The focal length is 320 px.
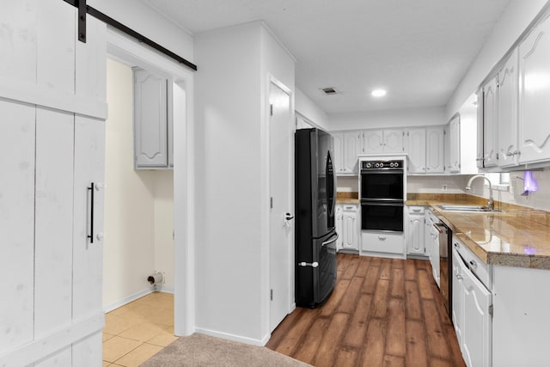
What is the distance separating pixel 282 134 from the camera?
2.87 meters

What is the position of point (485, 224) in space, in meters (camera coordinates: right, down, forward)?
(1.56, 0.31, 2.37)

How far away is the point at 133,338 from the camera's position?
2.59 metres

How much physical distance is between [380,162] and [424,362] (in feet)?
11.7

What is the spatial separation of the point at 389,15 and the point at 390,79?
1577 millimetres

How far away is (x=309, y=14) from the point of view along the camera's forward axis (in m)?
2.34

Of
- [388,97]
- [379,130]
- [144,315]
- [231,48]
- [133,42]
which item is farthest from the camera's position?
[379,130]

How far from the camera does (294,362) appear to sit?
2209 mm

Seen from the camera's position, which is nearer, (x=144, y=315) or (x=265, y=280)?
(x=265, y=280)

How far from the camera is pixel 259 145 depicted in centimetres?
243

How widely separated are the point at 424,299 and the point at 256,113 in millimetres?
2661

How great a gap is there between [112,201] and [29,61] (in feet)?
6.48

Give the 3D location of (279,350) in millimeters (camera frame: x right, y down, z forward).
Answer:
(35, 1245, 2383)

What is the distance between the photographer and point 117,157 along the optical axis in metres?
3.24

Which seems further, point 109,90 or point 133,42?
point 109,90

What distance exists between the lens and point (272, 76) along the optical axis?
265cm

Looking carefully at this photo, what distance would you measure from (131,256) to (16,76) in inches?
94.3

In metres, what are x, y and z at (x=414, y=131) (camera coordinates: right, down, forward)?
(2.38, -0.89, 5.43)

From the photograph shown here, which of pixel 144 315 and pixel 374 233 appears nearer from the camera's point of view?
pixel 144 315

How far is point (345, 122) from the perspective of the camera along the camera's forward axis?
5.75m

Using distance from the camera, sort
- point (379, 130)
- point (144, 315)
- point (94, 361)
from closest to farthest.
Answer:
1. point (94, 361)
2. point (144, 315)
3. point (379, 130)

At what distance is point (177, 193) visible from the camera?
8.52ft

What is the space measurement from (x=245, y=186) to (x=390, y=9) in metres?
1.66
